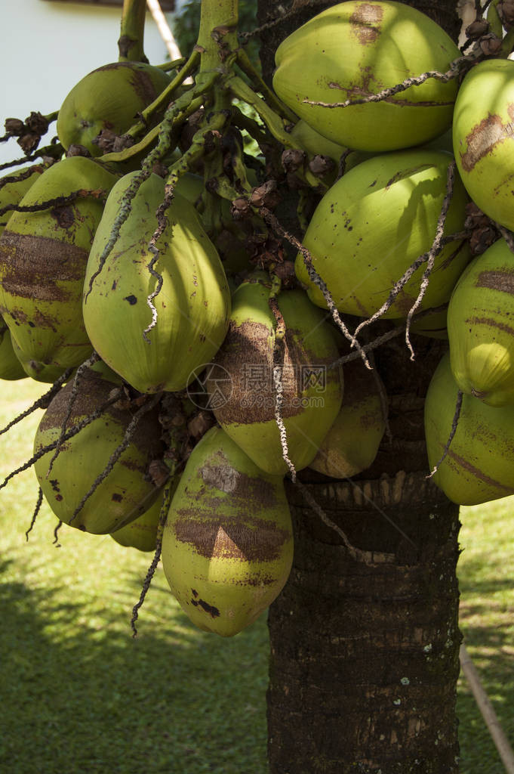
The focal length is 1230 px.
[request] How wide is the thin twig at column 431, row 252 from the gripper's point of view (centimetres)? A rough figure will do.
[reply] It measures about 1 cm.
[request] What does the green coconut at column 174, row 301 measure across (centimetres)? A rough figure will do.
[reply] That'd be about 15 cm.
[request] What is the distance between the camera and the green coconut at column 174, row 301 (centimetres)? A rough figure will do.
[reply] The camera is 125 cm from the green coconut at column 174, row 301.
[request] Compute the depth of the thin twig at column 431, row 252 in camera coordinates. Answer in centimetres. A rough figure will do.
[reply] About 120 cm.
